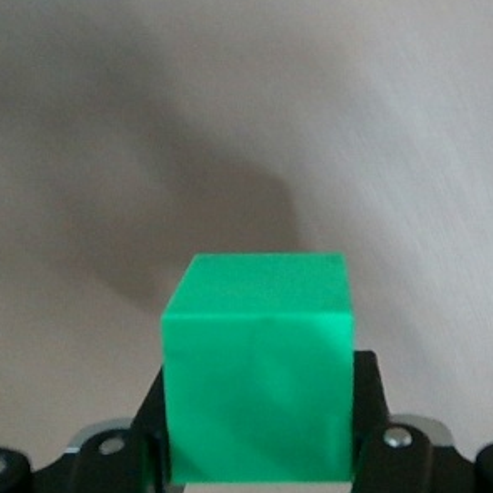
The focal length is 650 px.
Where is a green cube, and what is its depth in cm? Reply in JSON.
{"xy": [254, 325], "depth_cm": 11.6}
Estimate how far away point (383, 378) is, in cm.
20.2
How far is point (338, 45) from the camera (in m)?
0.191
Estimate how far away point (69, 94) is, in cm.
19.1
